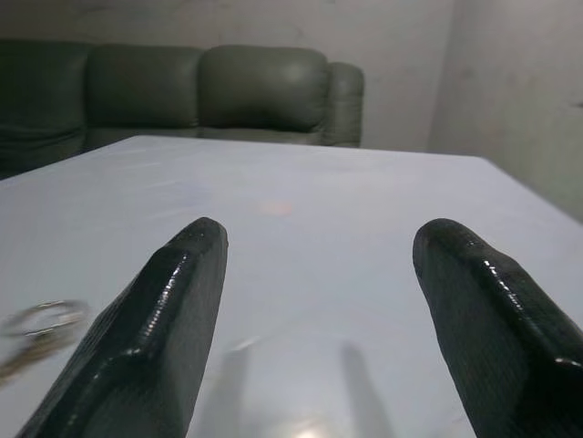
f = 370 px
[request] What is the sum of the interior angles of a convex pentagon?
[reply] 540 degrees
[request] How far is the point at column 36, row 323 from where the picture was taken, in cm?
[reply] Around 20.3 centimeters.
[request] Is the spot at pixel column 455, row 243 farther from the camera than the spot at pixel column 30, row 370, or is it the other way around?
[reply] The spot at pixel column 30, row 370 is further away.
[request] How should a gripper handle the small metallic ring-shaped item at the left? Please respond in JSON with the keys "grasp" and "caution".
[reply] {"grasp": "Pinch the ring gently by its rim and lift it slowly.", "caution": "Avoid dragging it across the surface, as it may leave scratches."}
[request] Estimate the distance that separates the point at column 36, row 323 and the spot at pixel column 546, row 25. I need it in cm.
[reply] It comes to 110.2 centimeters.
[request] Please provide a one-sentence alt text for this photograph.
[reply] Two dark gripper fingers extend over a white tabletop, with a dark green padded sofa against the wall behind it.
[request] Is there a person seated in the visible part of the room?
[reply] No, there is no person seated in the visible part of the room.
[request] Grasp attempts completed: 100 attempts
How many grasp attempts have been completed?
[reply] A total of 100 attempts have been completed.
